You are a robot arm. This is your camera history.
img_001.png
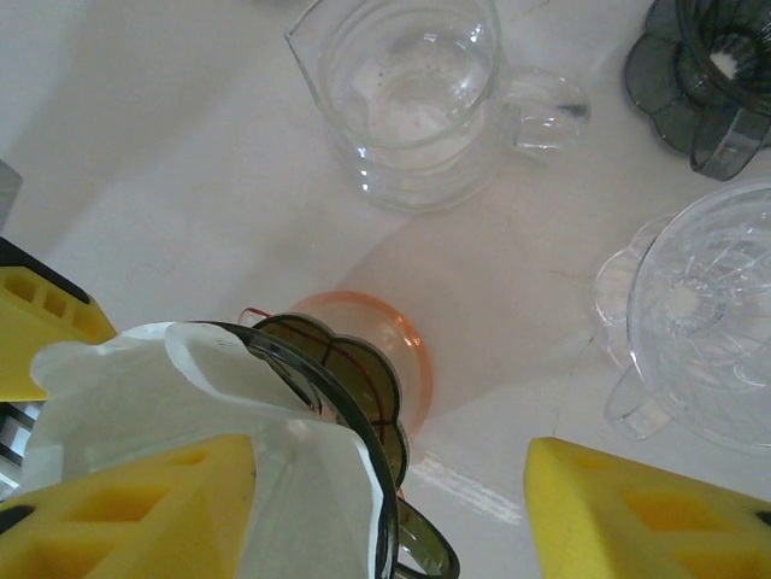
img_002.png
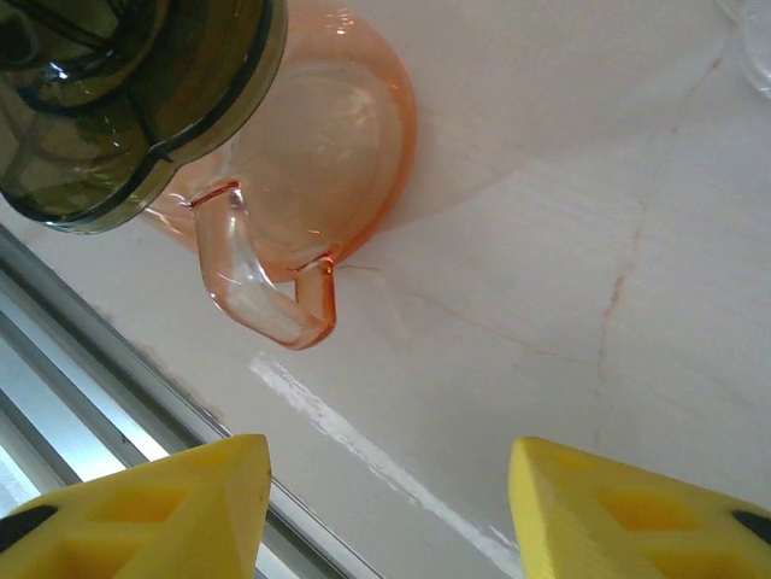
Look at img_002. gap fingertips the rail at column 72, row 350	19.4 cm.
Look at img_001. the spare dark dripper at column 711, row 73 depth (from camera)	18.0 cm.
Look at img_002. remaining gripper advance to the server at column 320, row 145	12.2 cm.
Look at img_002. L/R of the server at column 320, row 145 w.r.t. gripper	Left.
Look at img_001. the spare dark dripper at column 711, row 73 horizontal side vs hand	Right.
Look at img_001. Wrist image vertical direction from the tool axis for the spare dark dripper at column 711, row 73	Up.
